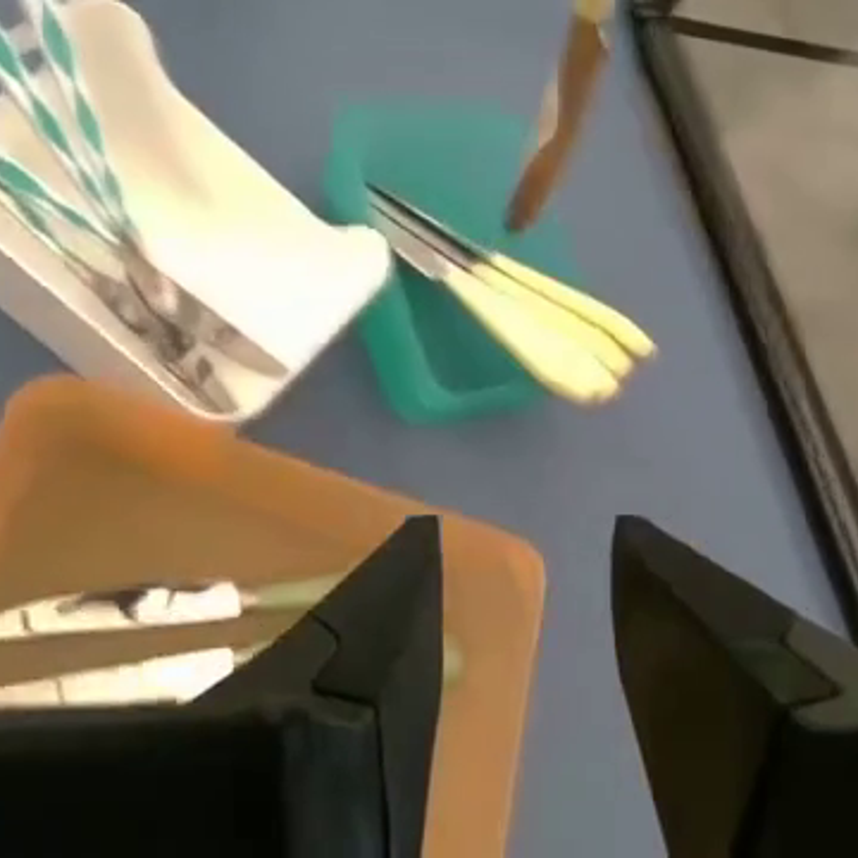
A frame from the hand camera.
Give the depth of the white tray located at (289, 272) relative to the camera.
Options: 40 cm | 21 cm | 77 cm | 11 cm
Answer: 40 cm
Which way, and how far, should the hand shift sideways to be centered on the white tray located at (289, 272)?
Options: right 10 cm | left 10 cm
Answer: left 10 cm
